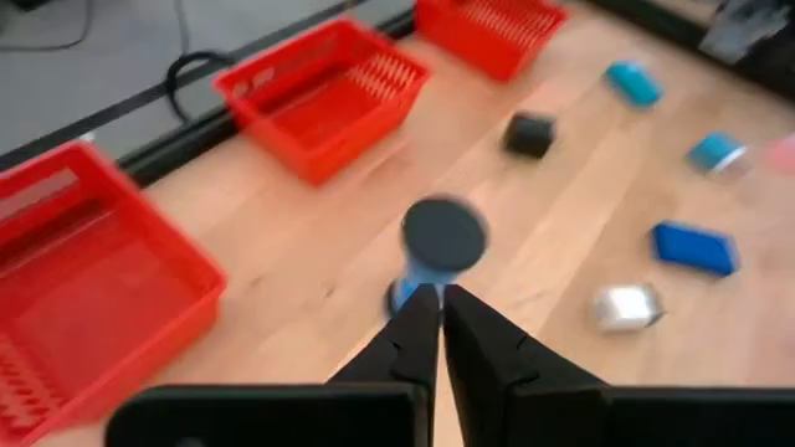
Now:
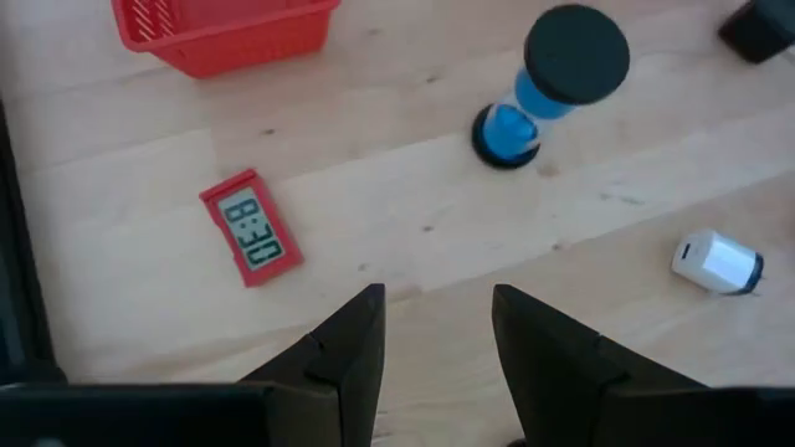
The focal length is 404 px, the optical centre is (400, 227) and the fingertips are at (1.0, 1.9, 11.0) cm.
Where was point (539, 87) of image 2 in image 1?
[423, 261]
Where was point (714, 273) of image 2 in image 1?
[628, 318]
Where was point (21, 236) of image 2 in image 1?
out of view
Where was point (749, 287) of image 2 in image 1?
[657, 311]
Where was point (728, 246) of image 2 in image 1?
[622, 288]
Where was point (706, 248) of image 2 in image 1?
[609, 300]
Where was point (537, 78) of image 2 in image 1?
[419, 255]
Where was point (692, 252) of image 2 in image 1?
[604, 307]
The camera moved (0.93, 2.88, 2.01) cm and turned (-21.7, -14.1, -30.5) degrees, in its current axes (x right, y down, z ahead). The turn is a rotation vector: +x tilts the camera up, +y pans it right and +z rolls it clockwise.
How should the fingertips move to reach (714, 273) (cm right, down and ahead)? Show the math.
Same point in image 1: (628, 318)
Lens distortion: small
Without the rotation = (628, 318) rotated by (21.7, 14.1, 30.5) degrees = (704, 313)
Shift in y = 313 - 273 = 40 px
Pixels from centre = 313 - 227 = 86 px
Depth = (focal length * move down - pixels from centre * move ahead) / shift = (404 * 2.88 - 86 * 2.01) / 40 = (1163.52 - 172.86) / 40 = 990.66 / 40 = 24.8 cm
Right of the camera ≈ 19.6 cm
Down from the camera ≈ 2.8 cm
Offset = (right, down, depth) - fingertips = (19.6, 2.8, 24.8) - (1.0, 1.9, 11.0) = (18.6, 0.9, 13.8) cm
Between the fingers? no
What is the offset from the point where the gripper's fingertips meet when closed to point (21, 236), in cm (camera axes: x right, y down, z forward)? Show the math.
Same point in image 1: out of view, so can't triangulate
Estimated depth ≈ 22.3 cm
Right of the camera ≈ -21.2 cm
Down from the camera ≈ 0.5 cm
Offset = (right, down, depth) - fingertips = (-21.2, 0.5, 22.3) - (1.0, 1.9, 11.0) = (-22.2, -1.4, 11.3) cm
Between the fingers? no
